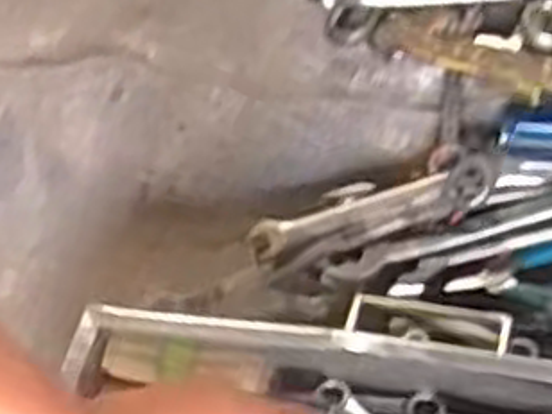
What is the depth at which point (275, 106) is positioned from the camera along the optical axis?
2.916 ft

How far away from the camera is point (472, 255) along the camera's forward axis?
0.818 m

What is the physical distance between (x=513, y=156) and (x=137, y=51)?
0.283m

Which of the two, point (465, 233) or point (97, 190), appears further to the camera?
point (97, 190)

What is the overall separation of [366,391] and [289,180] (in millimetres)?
172

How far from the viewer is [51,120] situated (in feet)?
3.023

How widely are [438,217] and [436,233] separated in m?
0.011

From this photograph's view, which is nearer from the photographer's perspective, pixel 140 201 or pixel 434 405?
pixel 434 405

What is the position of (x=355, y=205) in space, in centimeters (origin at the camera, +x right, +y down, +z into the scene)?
(5.3, -0.1, 83.9)

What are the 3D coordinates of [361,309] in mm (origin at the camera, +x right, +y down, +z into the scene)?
(54, 65, 802)

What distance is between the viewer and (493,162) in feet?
2.695

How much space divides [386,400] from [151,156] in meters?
0.254

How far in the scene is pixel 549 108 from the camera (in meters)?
0.848

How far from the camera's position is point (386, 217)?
828mm

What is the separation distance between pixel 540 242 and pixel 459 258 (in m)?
0.054

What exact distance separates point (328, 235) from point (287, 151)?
81 mm

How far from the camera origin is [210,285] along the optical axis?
0.859m

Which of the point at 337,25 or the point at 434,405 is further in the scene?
the point at 337,25

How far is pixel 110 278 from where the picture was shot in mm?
905

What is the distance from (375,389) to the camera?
0.787 m

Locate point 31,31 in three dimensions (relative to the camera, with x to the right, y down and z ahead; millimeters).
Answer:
(-178, -129, 948)
